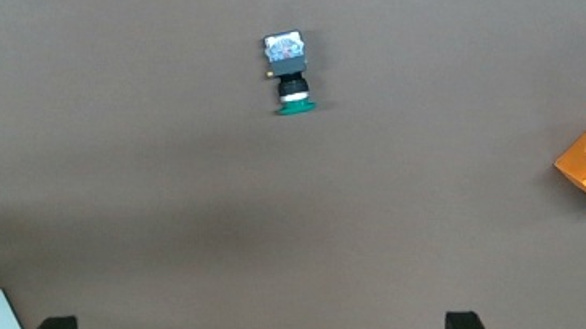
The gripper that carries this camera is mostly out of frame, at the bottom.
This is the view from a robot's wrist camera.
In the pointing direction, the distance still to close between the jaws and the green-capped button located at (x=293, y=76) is 43.9 cm.
